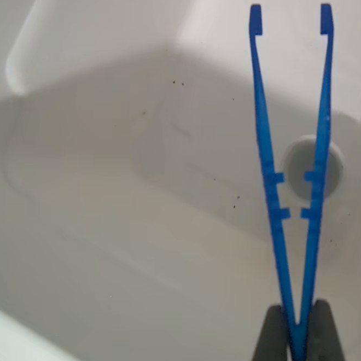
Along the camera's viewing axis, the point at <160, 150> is 31.1cm out.
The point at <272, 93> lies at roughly 27.7cm from the camera.
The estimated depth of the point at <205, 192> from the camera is 29.5cm.
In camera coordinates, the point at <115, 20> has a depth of 25.2cm.
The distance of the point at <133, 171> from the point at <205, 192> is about 6.1cm.
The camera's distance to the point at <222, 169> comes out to 29.1cm.
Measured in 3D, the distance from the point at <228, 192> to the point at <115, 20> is 13.8cm.
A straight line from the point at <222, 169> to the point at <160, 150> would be 5.2cm long.
